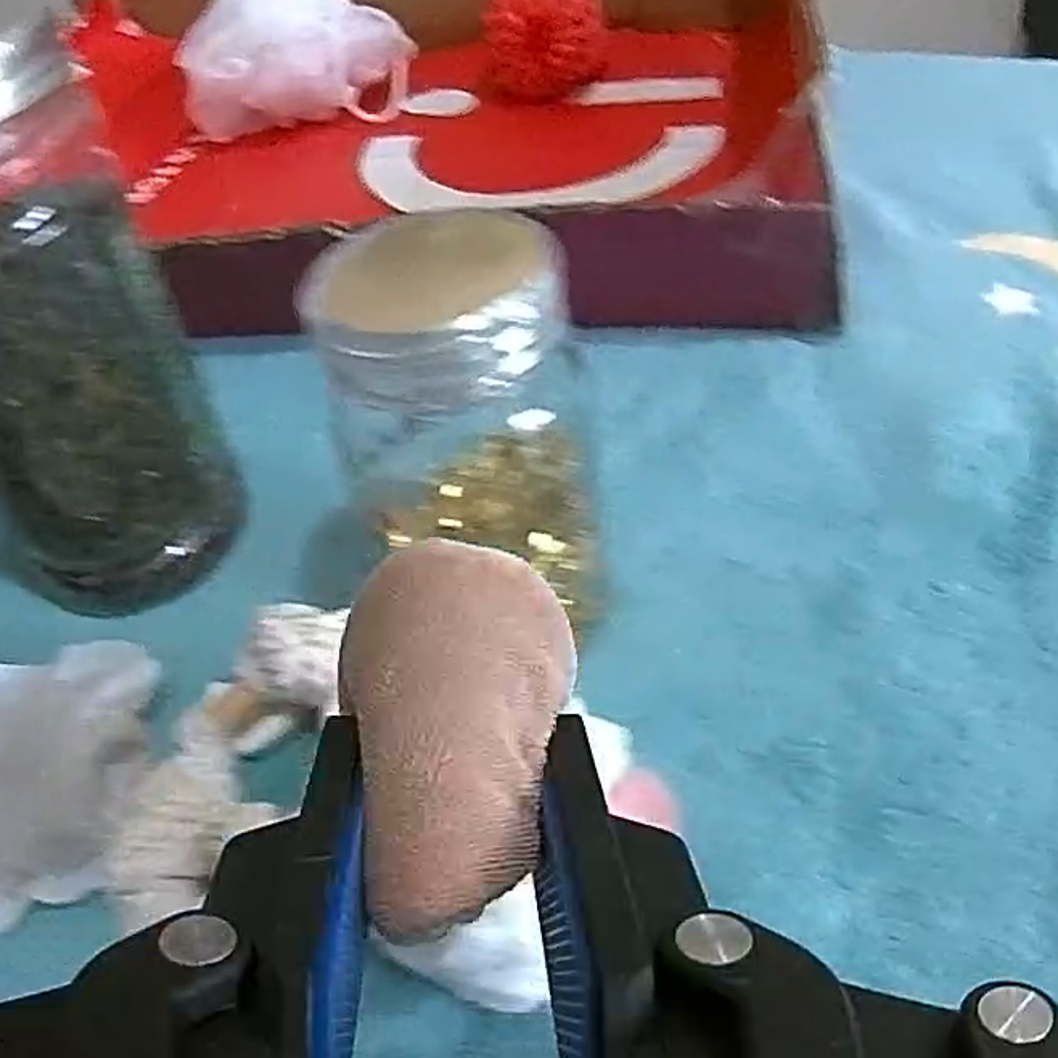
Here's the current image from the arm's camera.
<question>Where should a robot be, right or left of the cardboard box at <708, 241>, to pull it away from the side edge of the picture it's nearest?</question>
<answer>left</answer>
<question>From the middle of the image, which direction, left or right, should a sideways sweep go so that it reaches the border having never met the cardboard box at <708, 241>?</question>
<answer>left</answer>
